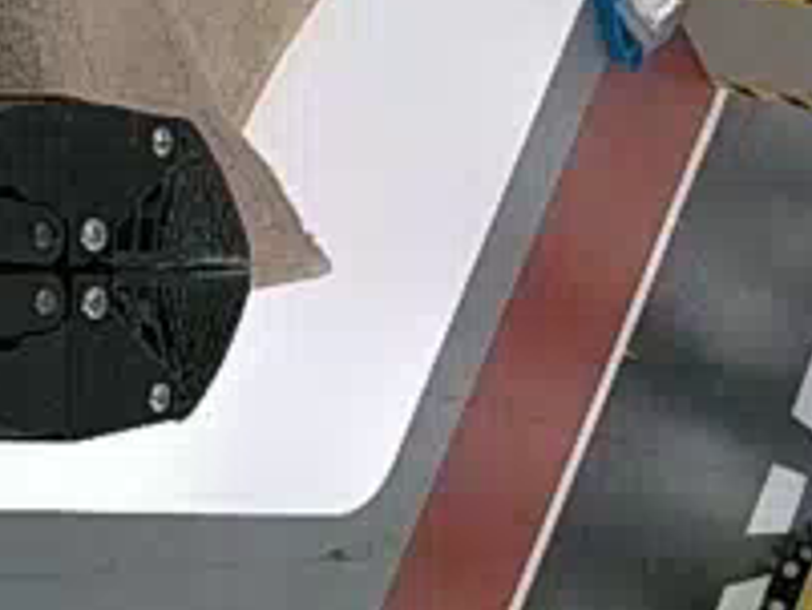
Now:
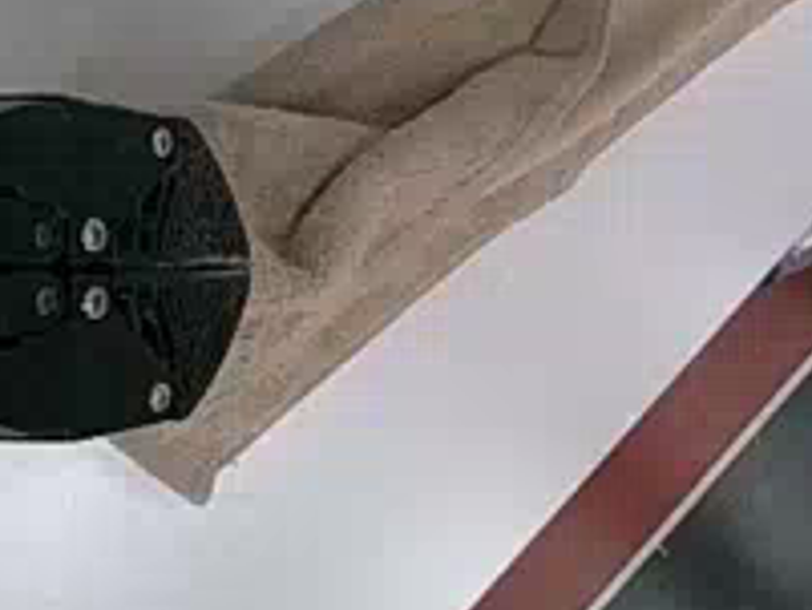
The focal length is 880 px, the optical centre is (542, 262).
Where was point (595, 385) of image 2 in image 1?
[470, 90]
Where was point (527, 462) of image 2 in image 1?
[432, 182]
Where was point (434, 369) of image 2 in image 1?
[299, 86]
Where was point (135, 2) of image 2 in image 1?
out of view
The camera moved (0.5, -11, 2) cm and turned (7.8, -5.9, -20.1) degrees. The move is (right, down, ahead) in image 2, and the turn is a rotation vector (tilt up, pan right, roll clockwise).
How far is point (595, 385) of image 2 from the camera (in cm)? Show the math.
Match in image 1: (470, 90)
Lens distortion: small
With the camera's turn undone = (470, 90) rotated by (-7.8, 5.9, 20.1) degrees = (601, 211)
Disparity in y = 211 - 385 = -174 px
Pixels from centre = 211 - 262 = -51 px
Depth = (focal length · move down - pixels from centre · move ahead) / disparity = (880 · (-11) - (-51) · 2) / (-174) = (-9680 - (-102)) / (-174) = -9578 / (-174) = 55.0 cm
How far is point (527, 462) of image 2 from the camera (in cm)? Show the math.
Match in image 1: (432, 182)
Lens distortion: small
With the camera's turn undone = (432, 182) rotated by (-7.8, 5.9, 20.1) degrees = (535, 283)
Disparity in y = 283 - 462 = -179 px
Pixels from centre = 283 - 262 = 21 px
Depth = (focal length · move down - pixels from centre · move ahead) / disparity = (880 · (-11) - 21 · 2) / (-179) = (-9680 - 42) / (-179) = -9722 / (-179) = 54.3 cm
